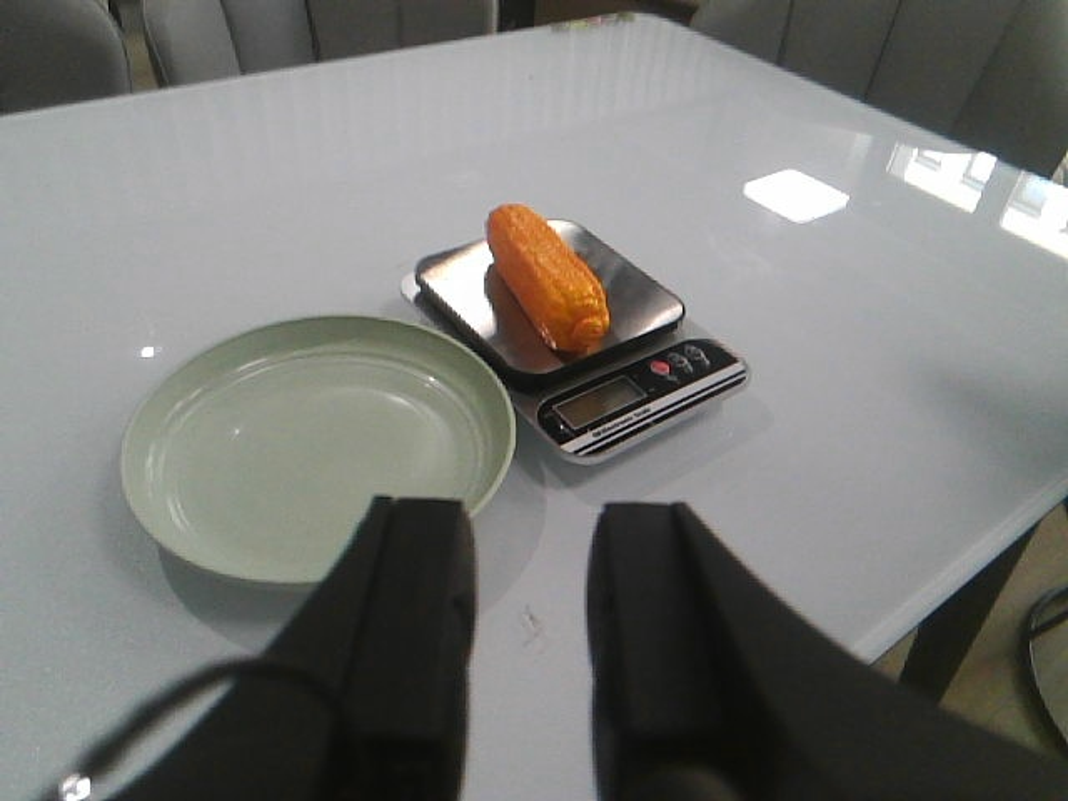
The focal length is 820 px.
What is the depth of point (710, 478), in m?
0.464
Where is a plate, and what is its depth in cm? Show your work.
Location: (261, 451)
Opposite edges: (138, 516), (489, 369)
Size in pixels = √((489 − 138)² + (516 − 369)²) = 381 px
Real size ≈ 19.4 cm
Depth = focal length × real size ÷ size in pixels = 820 × 19.4 ÷ 381 = 41.8 cm
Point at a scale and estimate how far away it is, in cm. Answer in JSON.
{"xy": [598, 401], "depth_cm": 47.0}
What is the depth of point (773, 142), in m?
0.838
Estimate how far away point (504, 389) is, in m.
0.461
